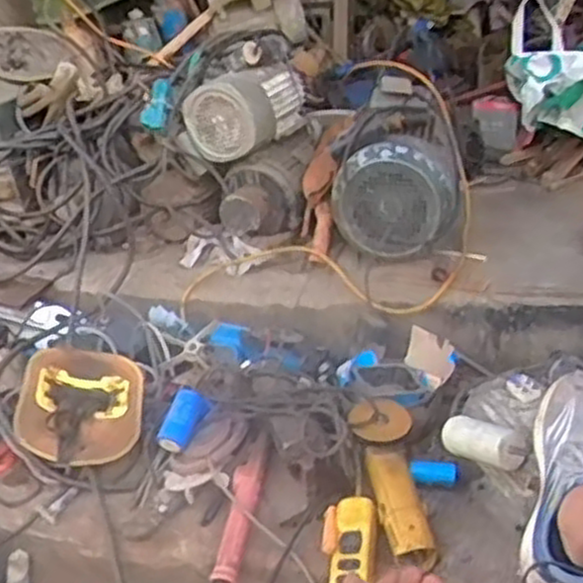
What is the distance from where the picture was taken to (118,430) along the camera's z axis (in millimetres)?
1403

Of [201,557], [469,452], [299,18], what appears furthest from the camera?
[299,18]

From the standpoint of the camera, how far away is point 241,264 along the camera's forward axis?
177.1cm

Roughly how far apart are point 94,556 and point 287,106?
104.7cm

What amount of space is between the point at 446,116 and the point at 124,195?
2.481 feet

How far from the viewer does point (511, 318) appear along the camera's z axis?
58.49 inches

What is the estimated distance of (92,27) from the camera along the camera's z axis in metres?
2.22

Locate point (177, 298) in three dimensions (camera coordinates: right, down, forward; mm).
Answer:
(-247, 15, 1718)

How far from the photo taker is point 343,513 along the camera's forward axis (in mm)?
1209

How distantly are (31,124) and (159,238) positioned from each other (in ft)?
1.53

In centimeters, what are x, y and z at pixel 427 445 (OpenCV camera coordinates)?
(23.9, 27.0, 140.0)

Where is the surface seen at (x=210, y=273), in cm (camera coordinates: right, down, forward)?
(-17.9, -4.1, 176.2)

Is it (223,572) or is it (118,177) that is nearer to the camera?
(223,572)

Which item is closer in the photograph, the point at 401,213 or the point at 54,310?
the point at 401,213

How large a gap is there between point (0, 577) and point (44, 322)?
0.56 meters

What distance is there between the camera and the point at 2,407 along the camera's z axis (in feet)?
4.85

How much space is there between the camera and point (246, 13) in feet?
8.02

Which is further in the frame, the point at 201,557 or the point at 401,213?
the point at 401,213

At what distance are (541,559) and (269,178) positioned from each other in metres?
1.06

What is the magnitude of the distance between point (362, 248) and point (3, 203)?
98.8cm

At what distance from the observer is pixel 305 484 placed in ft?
4.17

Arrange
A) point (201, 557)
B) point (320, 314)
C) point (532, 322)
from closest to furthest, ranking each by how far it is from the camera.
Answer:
point (201, 557) < point (532, 322) < point (320, 314)

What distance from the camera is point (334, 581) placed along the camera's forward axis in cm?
115.9
